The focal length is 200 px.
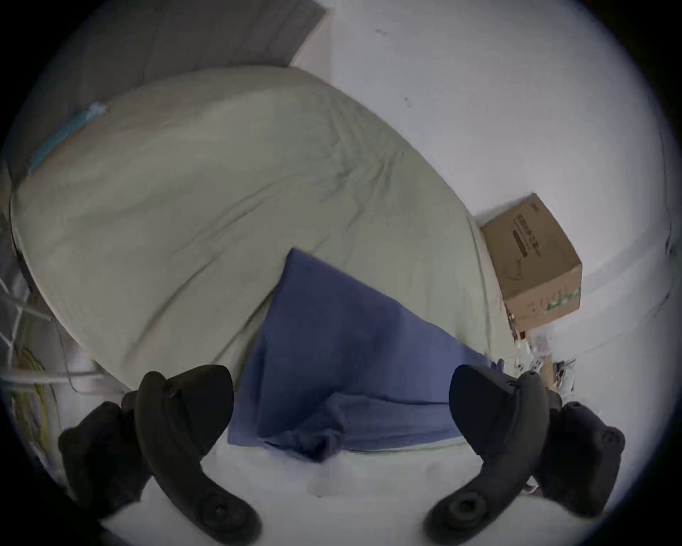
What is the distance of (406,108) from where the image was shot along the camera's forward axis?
0.749 metres

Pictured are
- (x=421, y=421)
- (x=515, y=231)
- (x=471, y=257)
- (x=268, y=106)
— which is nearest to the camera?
(x=421, y=421)

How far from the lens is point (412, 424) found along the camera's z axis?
17.8 cm

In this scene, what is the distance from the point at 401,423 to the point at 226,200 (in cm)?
29.3

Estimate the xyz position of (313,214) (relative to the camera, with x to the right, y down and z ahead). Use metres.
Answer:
(-0.033, -0.071, 0.234)

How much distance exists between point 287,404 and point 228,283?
103 millimetres

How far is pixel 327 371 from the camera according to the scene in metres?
0.158

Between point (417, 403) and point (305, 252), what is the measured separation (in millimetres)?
220

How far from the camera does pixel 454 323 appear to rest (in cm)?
34.0

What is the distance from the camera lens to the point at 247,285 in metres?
0.154

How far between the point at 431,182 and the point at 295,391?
0.832 meters

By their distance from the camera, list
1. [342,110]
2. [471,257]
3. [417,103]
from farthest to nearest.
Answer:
[417,103]
[471,257]
[342,110]

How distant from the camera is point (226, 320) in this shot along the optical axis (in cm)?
13.2

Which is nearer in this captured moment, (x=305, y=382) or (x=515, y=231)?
(x=305, y=382)

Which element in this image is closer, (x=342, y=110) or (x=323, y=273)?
(x=323, y=273)

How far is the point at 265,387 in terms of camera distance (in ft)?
0.405

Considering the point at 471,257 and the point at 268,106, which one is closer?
the point at 268,106

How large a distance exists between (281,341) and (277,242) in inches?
3.70

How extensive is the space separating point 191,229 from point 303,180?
0.527 ft

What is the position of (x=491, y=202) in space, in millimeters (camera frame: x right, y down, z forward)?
(965, -462, 1015)

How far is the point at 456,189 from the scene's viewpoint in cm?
103.0

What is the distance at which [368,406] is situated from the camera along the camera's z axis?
16.4 centimetres

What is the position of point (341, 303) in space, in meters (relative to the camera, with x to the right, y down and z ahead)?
(0.000, 0.029, 0.198)
